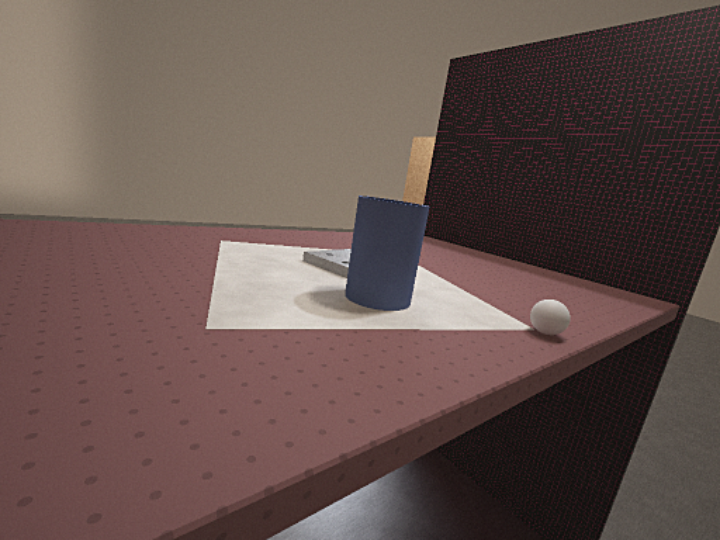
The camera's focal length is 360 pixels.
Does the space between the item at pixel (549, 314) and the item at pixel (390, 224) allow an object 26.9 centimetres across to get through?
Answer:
no
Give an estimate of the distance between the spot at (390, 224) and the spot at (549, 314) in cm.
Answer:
approximately 19.7 centimetres
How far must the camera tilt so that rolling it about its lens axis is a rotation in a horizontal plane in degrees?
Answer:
approximately 76°
